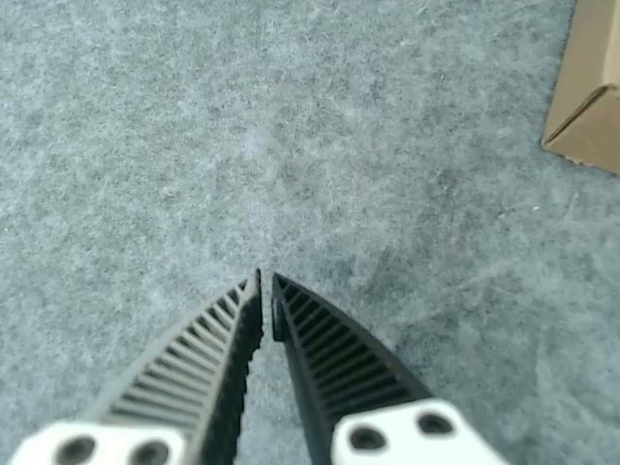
Query: Estimate the distance from the camera to the point at [330, 333]. Use inches.
Result: 4.1
Query: Estimate the distance from the camera to the point at [543, 55]. Use inches.
Result: 7.8
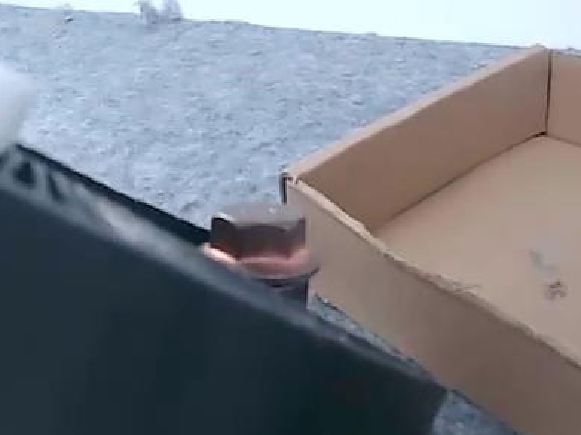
Query: Estimate the distance from the camera to the point at [391, 100]. Use inches.
Result: 14.1
Query: Estimate the distance from the camera to the point at [302, 106]. Use inches.
Result: 14.3
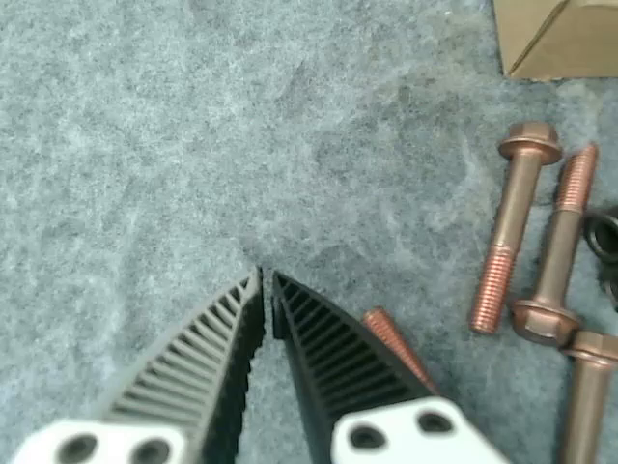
Query: Estimate the distance from the camera to the point at [131, 316]. Use inches.
Result: 6.0
Query: Estimate the distance from the camera to the point at [304, 217]. Use inches.
Result: 6.2
